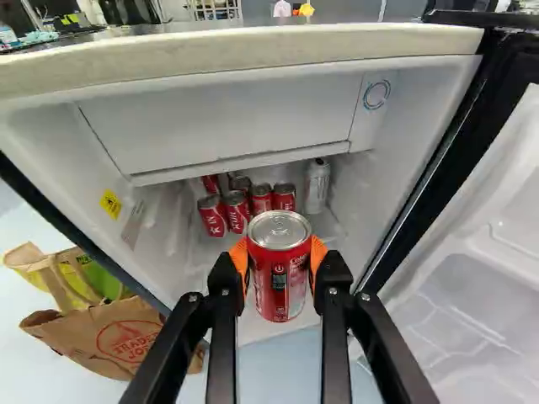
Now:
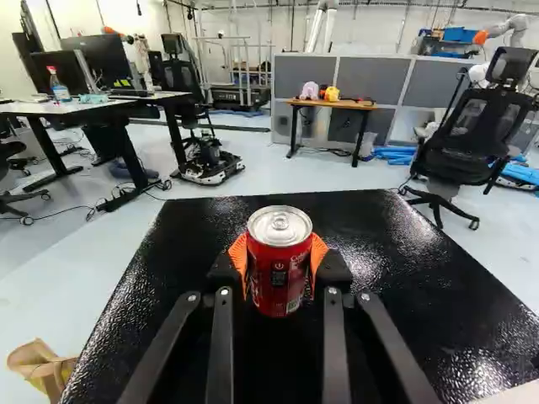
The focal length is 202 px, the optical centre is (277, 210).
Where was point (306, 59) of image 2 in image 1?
out of view
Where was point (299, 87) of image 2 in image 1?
[270, 9]
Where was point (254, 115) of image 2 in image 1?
hidden
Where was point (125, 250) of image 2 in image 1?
hidden
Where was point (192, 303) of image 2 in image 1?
on the gripper
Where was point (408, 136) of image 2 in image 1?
hidden
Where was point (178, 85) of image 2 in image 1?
[132, 17]
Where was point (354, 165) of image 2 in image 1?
hidden
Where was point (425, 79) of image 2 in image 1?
out of view
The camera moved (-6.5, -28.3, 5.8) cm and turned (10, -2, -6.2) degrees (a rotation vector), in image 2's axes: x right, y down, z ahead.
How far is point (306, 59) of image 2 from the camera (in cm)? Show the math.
Match in image 1: out of view, so can't triangulate
Depth ~ 246.1 cm
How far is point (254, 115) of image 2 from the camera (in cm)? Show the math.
Match in image 1: hidden, so can't triangulate
Depth ~ 495.4 cm
